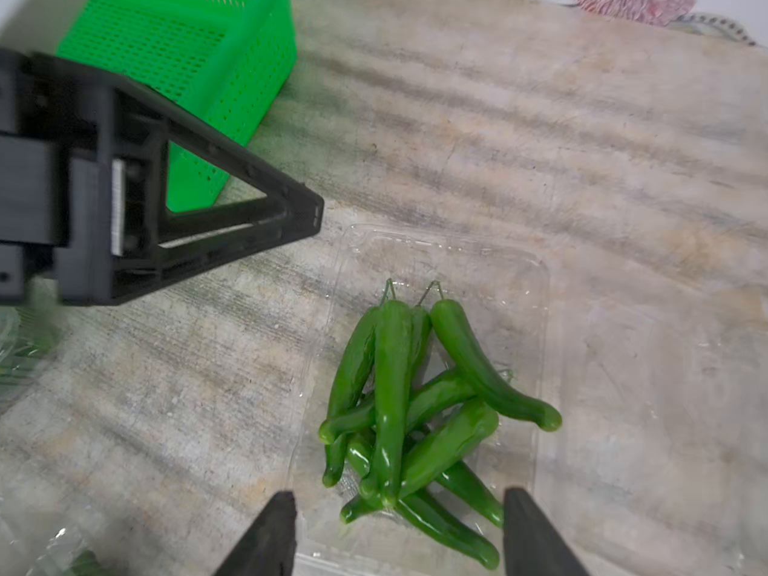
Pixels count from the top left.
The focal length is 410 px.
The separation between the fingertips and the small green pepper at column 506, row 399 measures 13 centimeters.
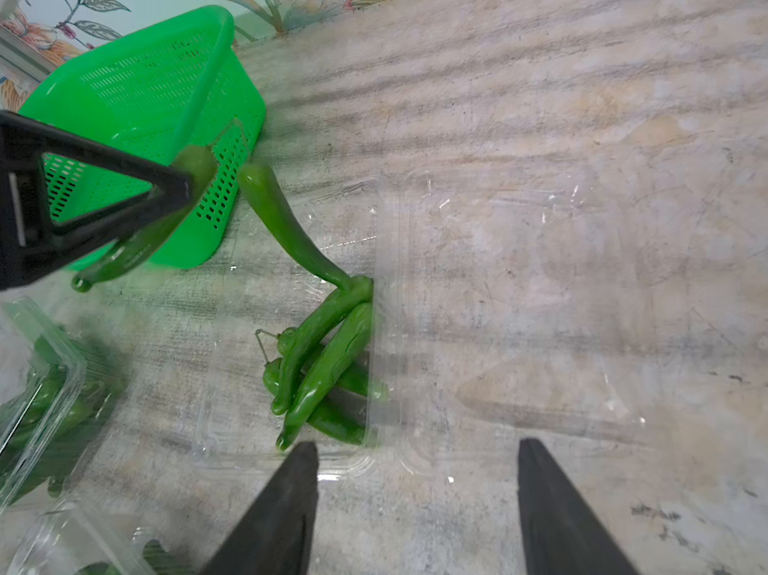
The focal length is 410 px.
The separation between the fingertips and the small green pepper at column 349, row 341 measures 18 centimeters.
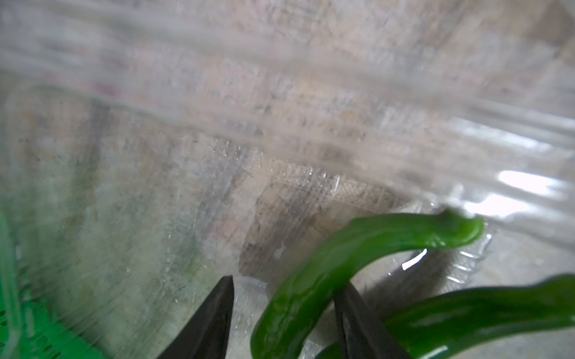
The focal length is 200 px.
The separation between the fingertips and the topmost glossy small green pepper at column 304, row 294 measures 2 centimeters.
